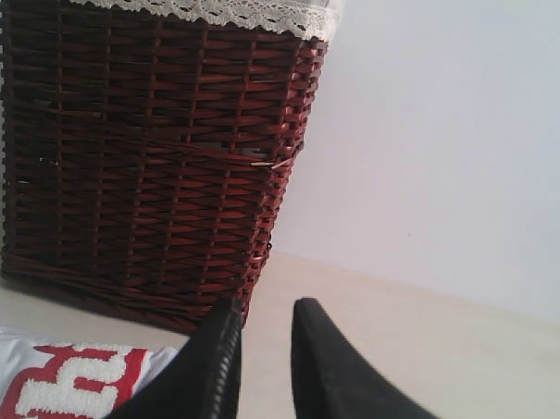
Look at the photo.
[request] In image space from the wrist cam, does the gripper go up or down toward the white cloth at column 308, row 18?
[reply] Up
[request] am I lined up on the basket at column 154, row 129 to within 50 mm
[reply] No
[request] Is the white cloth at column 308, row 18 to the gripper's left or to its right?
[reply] Right
